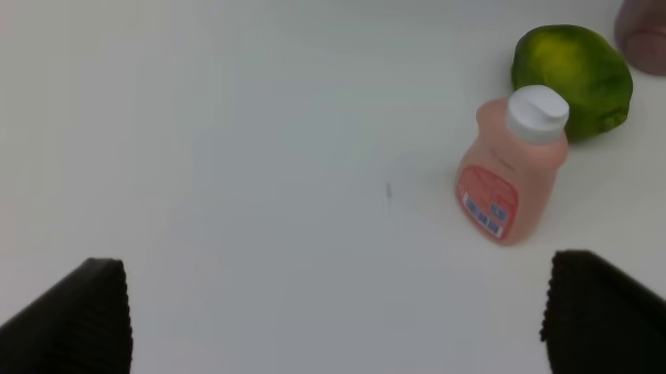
The pink bottle at (x=509, y=171) within 400 mm of the fingers' ends? True or false? True.
